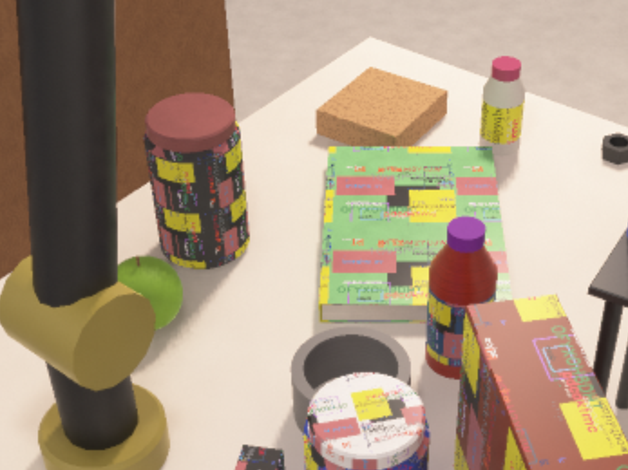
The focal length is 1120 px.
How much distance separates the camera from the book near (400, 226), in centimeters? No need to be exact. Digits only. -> 107
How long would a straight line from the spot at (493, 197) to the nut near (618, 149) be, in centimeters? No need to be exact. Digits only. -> 17
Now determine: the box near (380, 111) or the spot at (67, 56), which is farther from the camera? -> box near (380, 111)
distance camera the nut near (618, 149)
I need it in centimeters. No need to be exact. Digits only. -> 118
